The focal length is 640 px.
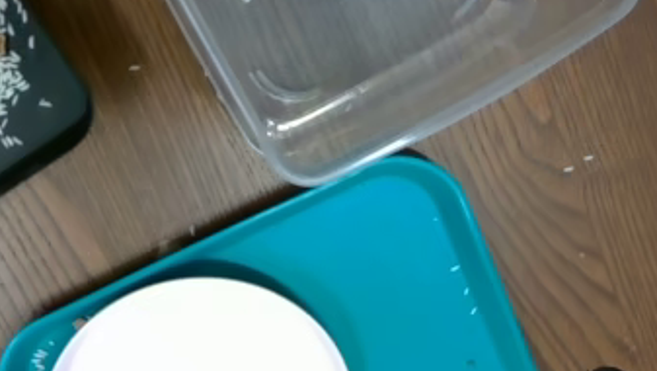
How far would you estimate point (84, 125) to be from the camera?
343 mm

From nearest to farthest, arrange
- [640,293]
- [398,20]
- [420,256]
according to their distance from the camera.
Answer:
[398,20] < [420,256] < [640,293]

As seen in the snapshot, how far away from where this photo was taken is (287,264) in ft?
1.271

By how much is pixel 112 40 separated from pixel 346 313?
0.216 metres

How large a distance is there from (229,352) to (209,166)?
114 millimetres

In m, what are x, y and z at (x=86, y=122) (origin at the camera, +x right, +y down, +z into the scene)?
(-0.135, -0.035, 0.343)

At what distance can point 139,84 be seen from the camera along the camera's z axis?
0.349m

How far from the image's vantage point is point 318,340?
1.279ft

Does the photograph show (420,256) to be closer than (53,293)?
No

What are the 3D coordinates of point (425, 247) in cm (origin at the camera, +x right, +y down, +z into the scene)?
(6.0, 3.8, 40.3)

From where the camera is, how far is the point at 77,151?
1.146 feet

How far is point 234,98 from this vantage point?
26.7 centimetres

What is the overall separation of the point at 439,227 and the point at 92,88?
8.80 inches

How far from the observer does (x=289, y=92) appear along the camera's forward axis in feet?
1.196

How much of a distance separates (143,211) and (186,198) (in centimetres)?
2.6

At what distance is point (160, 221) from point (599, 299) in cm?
29.4

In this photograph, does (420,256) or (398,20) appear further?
(420,256)

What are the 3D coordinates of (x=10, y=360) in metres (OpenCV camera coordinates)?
(-0.184, 0.101, 0.355)

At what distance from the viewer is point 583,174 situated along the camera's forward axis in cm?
41.8

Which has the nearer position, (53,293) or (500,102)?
(53,293)

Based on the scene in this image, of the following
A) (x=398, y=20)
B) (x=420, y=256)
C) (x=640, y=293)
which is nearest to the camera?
(x=398, y=20)

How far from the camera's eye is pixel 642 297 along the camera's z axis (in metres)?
0.447

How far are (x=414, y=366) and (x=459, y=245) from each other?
0.086m
